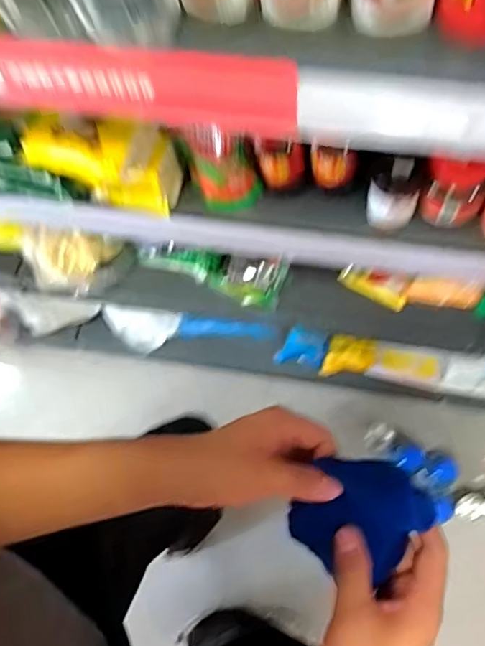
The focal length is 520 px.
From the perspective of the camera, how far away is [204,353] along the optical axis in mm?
1231

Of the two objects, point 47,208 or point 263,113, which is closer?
point 263,113

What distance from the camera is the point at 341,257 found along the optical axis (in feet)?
2.25

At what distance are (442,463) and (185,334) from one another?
0.61m

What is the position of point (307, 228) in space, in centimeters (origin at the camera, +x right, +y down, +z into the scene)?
(9.3, -12.6, 67.7)

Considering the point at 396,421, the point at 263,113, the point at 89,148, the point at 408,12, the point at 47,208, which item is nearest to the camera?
the point at 408,12

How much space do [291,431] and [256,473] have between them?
4.0cm

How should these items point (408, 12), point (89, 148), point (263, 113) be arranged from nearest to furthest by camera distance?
1. point (408, 12)
2. point (263, 113)
3. point (89, 148)

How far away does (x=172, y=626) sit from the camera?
3.611ft

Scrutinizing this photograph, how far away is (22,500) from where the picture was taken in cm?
39.9

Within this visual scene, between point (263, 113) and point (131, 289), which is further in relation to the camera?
point (131, 289)

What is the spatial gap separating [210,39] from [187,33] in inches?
0.75

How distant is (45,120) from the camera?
58.0cm

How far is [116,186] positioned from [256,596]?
2.905 ft

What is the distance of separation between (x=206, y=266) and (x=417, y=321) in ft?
1.29

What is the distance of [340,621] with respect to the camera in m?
0.34

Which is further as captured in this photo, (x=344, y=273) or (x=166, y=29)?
(x=344, y=273)

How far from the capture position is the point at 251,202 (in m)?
0.69

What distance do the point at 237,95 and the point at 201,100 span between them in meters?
0.03

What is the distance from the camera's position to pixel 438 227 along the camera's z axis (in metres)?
0.61

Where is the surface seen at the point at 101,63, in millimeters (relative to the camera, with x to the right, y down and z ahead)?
(-103, -202, 425)

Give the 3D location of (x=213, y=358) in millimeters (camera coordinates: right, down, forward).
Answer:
(-52, 81, 1233)

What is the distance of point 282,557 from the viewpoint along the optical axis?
44.64 inches
